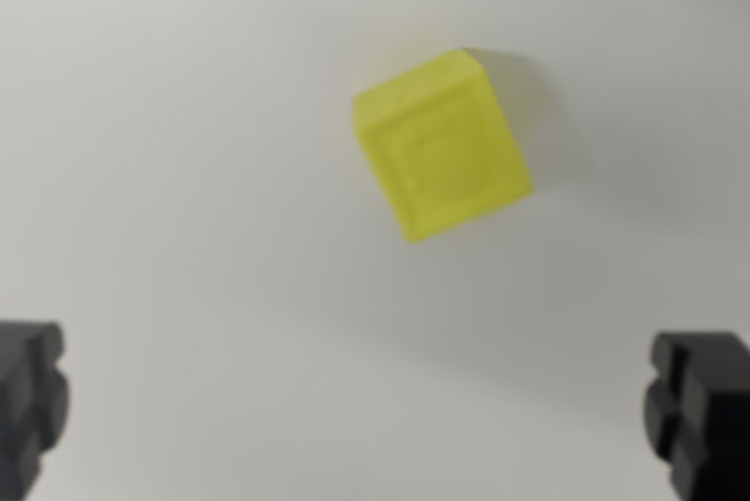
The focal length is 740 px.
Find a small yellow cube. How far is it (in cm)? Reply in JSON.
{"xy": [438, 144], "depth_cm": 28.4}
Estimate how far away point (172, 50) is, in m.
0.324
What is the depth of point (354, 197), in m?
0.340
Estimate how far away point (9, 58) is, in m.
0.325
